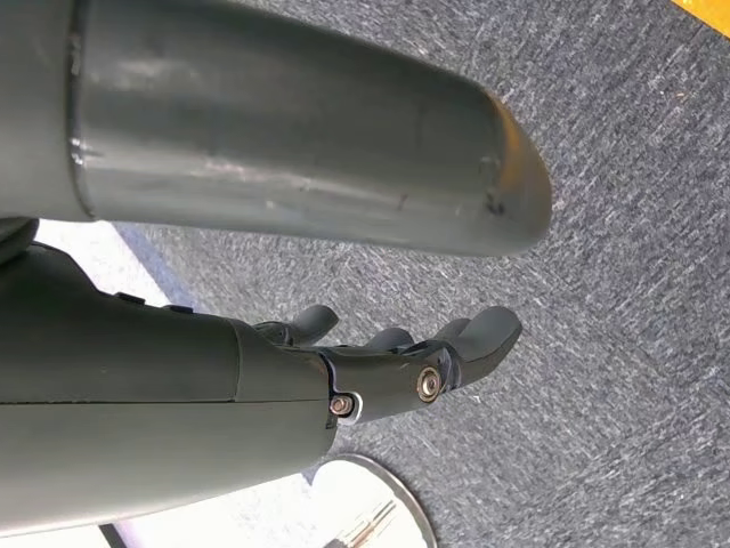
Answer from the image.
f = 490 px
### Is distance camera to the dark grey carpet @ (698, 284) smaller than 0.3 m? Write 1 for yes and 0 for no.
0

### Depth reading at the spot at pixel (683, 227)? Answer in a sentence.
Looking through the camera, the spot at pixel (683, 227) is about 0.511 m away.

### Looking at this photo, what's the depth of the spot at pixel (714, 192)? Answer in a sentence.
Looking through the camera, the spot at pixel (714, 192) is about 0.486 m away.

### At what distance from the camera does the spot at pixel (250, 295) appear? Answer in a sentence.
The depth at the spot at pixel (250, 295) is 1.044 m.

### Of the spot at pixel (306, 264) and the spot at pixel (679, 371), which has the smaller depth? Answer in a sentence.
Between the spot at pixel (679, 371) and the spot at pixel (306, 264), the nearer to the camera turns out to be the spot at pixel (679, 371).

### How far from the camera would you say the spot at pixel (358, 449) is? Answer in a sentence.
The depth at the spot at pixel (358, 449) is 0.948 m.

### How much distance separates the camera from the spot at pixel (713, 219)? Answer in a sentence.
Relative to the camera, the spot at pixel (713, 219) sits at a depth of 0.492 m.

